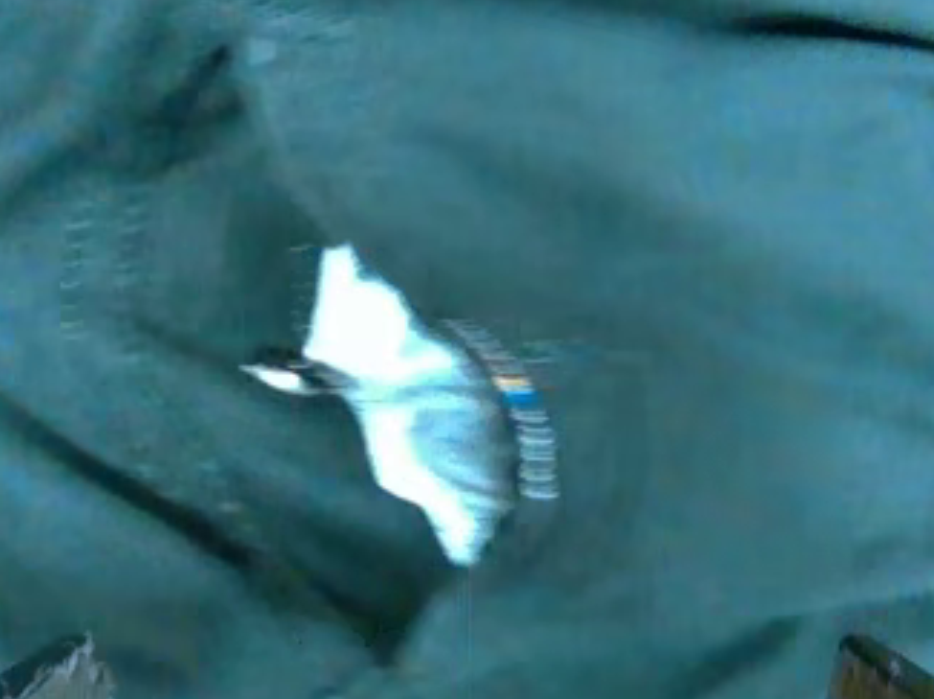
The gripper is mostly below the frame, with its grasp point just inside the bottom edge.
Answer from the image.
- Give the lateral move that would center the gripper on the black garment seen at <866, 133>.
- 0.086 m to the right.
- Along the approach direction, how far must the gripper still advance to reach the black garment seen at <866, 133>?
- 0.134 m.
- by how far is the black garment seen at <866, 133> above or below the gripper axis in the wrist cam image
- 0.026 m up.
